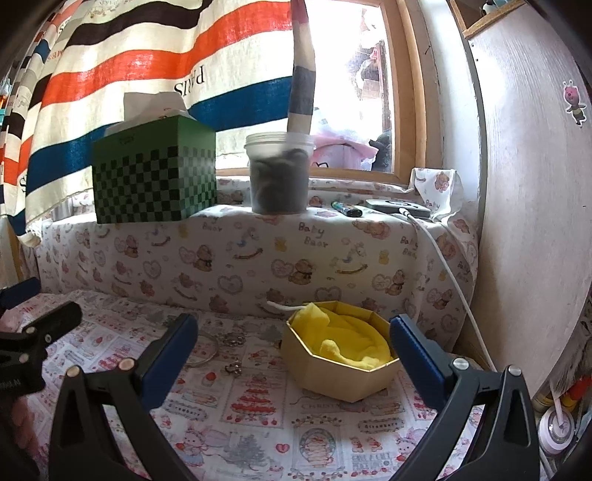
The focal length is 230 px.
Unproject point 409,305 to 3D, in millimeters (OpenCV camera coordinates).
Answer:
(156, 76, 273)

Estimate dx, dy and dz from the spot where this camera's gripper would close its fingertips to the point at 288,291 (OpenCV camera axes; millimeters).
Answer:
(-10, 19, 165)

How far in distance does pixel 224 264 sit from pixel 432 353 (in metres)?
0.261

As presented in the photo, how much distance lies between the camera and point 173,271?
0.963 feet

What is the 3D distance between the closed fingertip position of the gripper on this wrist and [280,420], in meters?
0.108

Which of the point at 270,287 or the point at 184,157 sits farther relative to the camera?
the point at 270,287

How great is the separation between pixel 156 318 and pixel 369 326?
288 millimetres

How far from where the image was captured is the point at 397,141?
1.225 ft

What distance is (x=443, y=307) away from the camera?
0.956 feet

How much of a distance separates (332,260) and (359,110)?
13.89 inches

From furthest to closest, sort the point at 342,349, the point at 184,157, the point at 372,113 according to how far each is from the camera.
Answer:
the point at 372,113
the point at 184,157
the point at 342,349

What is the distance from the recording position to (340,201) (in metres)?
0.342

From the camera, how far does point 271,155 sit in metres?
0.257

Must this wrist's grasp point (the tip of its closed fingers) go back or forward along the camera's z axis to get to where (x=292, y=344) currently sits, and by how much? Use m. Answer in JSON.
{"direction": "forward", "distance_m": 0.063}

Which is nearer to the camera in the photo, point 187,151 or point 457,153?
point 187,151

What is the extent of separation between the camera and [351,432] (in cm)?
13.5

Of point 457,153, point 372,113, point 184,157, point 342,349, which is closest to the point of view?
point 342,349

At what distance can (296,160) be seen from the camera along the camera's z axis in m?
0.264

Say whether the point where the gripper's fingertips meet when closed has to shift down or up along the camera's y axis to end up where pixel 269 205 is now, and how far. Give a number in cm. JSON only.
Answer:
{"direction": "up", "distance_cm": 9.1}

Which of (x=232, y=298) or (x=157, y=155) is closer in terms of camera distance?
(x=157, y=155)

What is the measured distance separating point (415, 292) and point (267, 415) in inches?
8.98

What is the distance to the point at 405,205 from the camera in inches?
11.74

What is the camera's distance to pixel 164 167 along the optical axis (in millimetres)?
225

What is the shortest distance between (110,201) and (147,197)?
0.077 metres

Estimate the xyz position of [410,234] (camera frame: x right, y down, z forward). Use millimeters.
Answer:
(146, -19, 261)

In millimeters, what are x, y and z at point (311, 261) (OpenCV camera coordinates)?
(21, 14, 277)

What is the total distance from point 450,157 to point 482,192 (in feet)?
0.345
